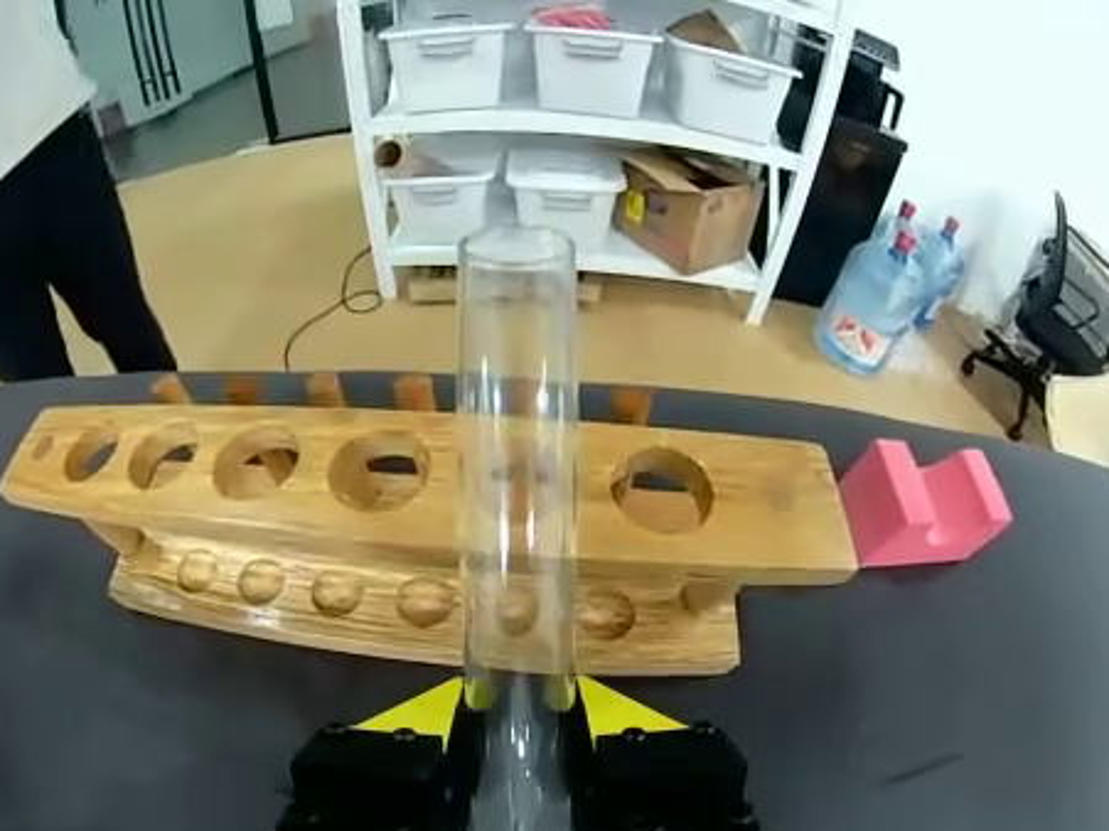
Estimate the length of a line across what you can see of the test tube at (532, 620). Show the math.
Physical span ≈ 2.0 cm
Endpoints: (465, 620), (574, 620)
Span in the image = 574 - 465 = 109 px
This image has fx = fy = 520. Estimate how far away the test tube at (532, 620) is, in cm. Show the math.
Depth = focal length × physical span / span in the image = 520 × 2.0 / 109 = 9.5 cm
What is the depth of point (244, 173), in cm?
215.4
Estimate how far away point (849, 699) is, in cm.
16.1
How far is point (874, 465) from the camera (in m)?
0.181
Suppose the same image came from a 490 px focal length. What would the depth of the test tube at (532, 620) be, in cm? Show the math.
Depth = focal length × physical span / span in the image = 490 × 2.0 / 109 = 9.0 cm
